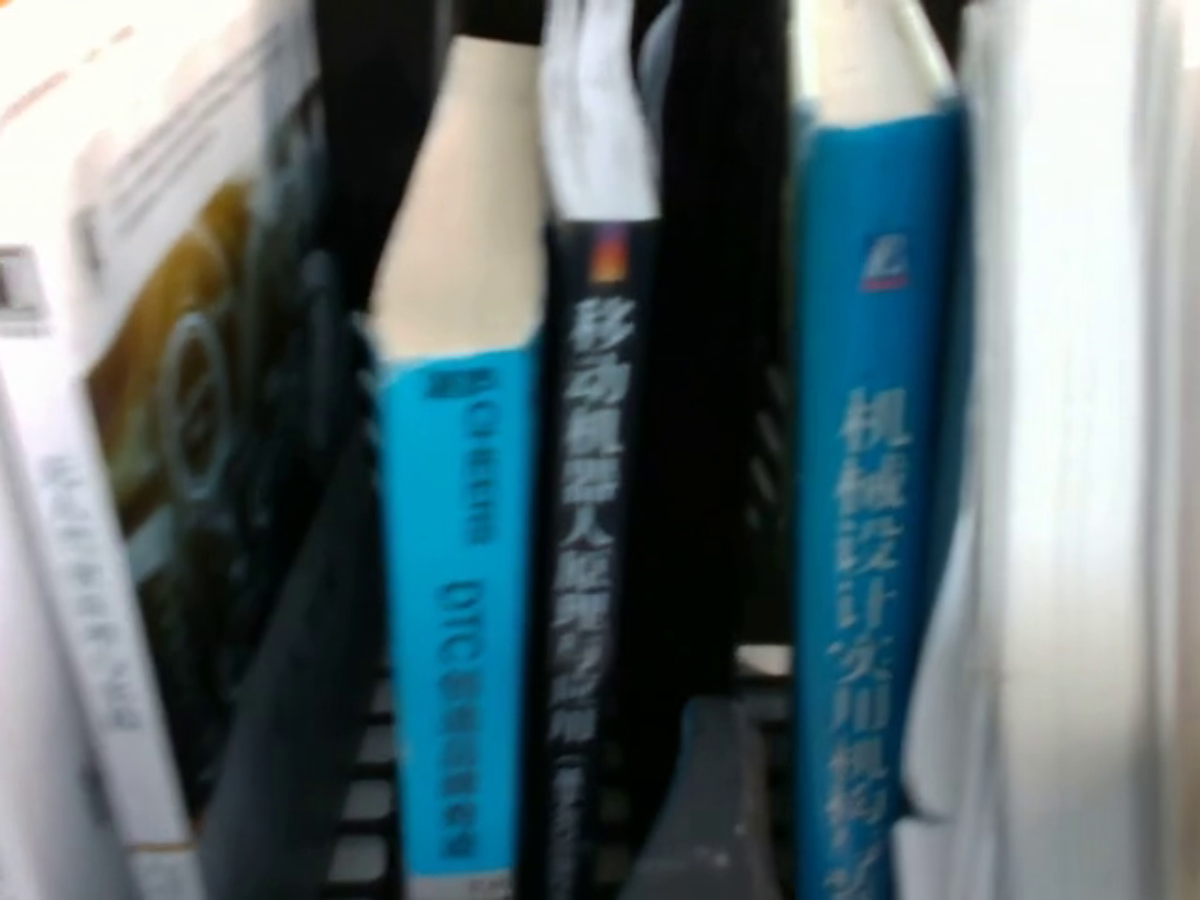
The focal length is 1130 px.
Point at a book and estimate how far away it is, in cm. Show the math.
Pixel: (460, 280)
Opposite edges: (381, 465), (533, 472)
Span in the image = √((533 − 381)² + (472 − 465)²) = 152 px
Actual span ≈ 2.2 cm
Depth = focal length × actual span / span in the image = 1130 × 2.2 / 152 = 16.4 cm
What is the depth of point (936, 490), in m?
0.171
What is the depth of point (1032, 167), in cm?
11.8
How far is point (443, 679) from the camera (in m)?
0.185
